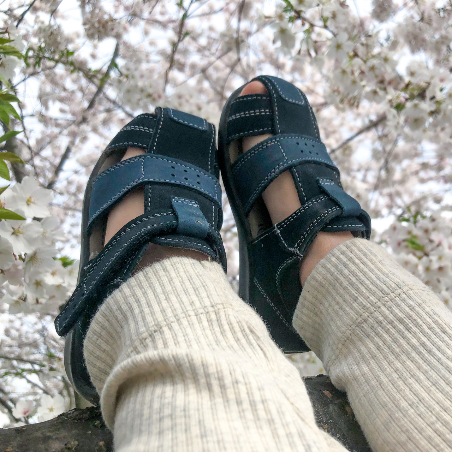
Q1. Report the depth value at the rubber sole @ (242, 217).
Options: 293 millimeters | 635 millimeters | 135 millimeters
A1. 293 millimeters

Q2. Need depth of the sandal strap @ (145, 174) from the camera.
Options: 260 millimeters | 157 millimeters | 710 millimeters | 430 millimeters
A2. 260 millimeters

Q3. Give an estimate of the distance between the sandal strap @ (145, 174) and the rubber sole @ (242, 217).
Options: 23 millimeters | 14 millimeters | 37 millimeters | 61 millimeters
A3. 61 millimeters

